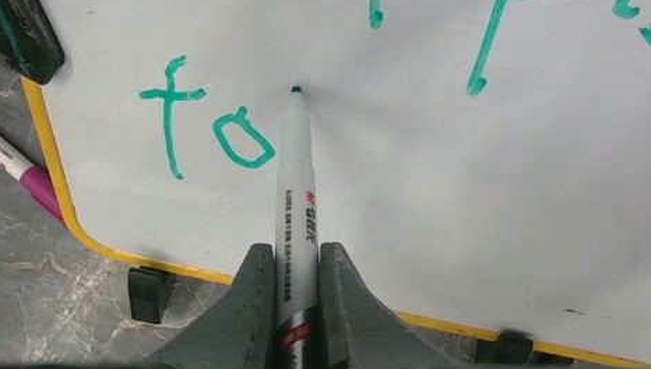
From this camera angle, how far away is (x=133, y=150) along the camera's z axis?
20.9 cm

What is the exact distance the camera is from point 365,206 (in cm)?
21.1

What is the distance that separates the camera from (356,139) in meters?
0.19

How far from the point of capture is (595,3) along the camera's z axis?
15.1 cm

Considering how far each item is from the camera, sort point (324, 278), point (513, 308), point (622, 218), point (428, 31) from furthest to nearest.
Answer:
point (513, 308), point (622, 218), point (428, 31), point (324, 278)

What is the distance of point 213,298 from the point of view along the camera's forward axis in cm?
27.3

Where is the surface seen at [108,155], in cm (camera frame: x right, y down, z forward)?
(-7.8, -1.0, 21.3)

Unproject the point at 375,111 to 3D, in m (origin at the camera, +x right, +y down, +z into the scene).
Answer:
(0.015, -0.022, 0.183)

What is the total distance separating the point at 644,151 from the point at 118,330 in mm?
227

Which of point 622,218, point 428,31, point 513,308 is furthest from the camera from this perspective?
point 513,308

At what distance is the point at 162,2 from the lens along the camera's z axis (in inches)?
6.62

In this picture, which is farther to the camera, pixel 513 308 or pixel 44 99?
pixel 513 308

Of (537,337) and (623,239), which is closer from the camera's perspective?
(623,239)

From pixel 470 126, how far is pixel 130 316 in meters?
0.18

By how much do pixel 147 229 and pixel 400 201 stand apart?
10.2cm

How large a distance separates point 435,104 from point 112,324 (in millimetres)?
186

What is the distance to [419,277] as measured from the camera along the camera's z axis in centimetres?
23.3

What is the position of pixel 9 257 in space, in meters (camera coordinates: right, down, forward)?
(-0.149, 0.035, 0.277)

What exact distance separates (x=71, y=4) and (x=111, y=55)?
0.02 metres

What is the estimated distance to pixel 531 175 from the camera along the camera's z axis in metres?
0.19

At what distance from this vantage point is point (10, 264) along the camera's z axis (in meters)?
0.28

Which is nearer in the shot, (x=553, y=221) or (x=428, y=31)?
(x=428, y=31)

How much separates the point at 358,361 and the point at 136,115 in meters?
0.14
